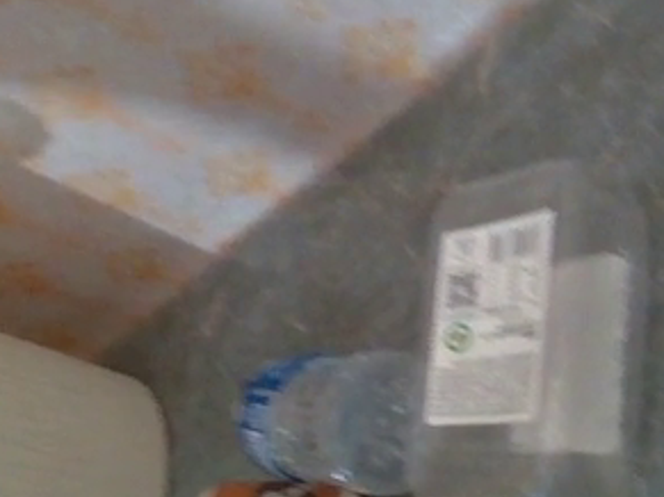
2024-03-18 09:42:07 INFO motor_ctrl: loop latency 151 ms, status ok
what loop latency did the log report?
151 ms
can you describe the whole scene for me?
a clear container with a white printed label sits on a dark grey mottled surface, beside a clear plastic item with a blue band. behind them is a pale surface with an orange flowery pattern, and a cream rounded object pokes in at the lower left. the whole shot is tilted and pretty blurry.
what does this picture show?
a blurry close-up of some clear plastic items on a mottled grey surface, next to a wall with an orange floral pattern.
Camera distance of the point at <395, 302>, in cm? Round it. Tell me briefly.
Roughly 49 centimetres.
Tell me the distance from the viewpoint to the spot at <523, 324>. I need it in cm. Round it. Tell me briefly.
Roughly 34 centimetres.
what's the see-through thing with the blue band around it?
a clear plastic bottle
